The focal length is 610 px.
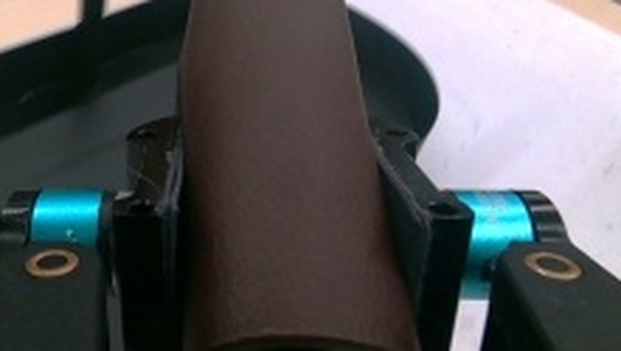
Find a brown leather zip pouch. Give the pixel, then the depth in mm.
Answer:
[276, 164], 93 mm

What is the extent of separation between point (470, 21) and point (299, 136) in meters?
0.392

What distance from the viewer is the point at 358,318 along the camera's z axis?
80 mm

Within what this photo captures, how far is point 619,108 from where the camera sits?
0.418 metres

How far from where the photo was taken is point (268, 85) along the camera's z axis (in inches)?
4.17

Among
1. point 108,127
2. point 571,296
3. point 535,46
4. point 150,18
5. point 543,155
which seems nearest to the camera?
point 571,296

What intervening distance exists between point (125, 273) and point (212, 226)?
0.58 inches

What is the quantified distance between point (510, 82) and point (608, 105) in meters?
0.065

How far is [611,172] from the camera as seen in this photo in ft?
1.194

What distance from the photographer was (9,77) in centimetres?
25.5

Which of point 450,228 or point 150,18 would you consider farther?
point 150,18

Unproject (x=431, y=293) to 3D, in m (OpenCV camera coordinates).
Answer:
(0.016, 0.016, 0.085)

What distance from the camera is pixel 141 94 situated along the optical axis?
29.9 cm

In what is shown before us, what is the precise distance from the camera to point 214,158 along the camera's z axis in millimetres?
96

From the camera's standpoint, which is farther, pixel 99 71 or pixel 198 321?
pixel 99 71

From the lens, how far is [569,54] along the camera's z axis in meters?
0.458

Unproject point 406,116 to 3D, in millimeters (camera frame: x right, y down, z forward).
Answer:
(48, -31, 333)

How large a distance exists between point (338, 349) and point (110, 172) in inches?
7.99
